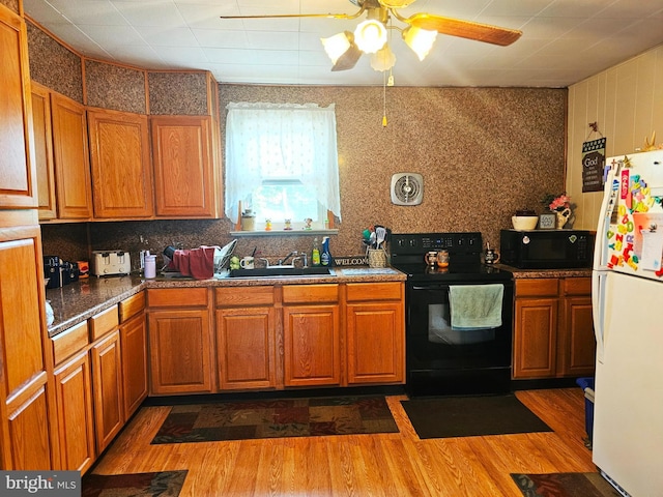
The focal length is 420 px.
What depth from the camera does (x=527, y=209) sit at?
3645mm

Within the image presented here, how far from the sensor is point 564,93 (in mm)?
3590

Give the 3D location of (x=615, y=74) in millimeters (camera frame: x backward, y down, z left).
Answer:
(-3027, -1260, -2053)

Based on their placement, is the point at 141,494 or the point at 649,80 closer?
the point at 141,494

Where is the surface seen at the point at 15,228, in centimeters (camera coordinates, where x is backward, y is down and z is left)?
(-148, -7, 112)

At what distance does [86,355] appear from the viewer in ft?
6.75

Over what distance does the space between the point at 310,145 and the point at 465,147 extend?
133 cm

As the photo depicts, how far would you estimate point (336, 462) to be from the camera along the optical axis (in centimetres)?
228

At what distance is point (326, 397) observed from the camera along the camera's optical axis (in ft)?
10.0

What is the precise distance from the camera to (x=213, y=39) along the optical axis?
2500mm

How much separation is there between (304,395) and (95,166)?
2148 millimetres

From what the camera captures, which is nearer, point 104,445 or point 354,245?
point 104,445

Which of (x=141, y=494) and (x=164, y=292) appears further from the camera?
(x=164, y=292)

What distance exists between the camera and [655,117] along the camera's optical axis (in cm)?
272

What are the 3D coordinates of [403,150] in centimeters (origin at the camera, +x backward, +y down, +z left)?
(-355, -83, -61)

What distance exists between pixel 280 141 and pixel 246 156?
1.00 feet

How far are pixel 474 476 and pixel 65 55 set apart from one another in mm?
3334

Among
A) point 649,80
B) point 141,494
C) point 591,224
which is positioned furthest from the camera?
point 591,224

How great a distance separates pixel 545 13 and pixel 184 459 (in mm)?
3084

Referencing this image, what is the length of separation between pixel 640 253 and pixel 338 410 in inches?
78.0

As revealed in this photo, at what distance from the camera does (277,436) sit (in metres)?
2.54

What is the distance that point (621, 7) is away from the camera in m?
2.15

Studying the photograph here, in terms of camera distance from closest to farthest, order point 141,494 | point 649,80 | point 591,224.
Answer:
point 141,494, point 649,80, point 591,224
